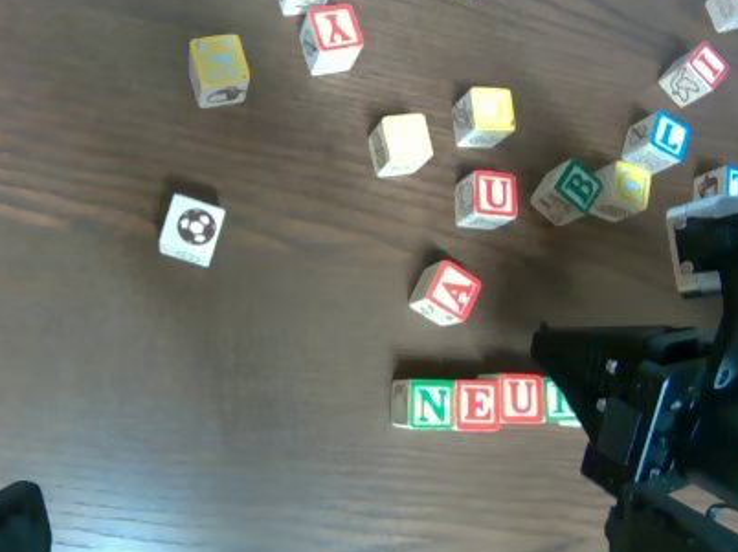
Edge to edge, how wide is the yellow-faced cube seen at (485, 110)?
about 4 centimeters
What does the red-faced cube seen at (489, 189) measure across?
about 4 centimeters
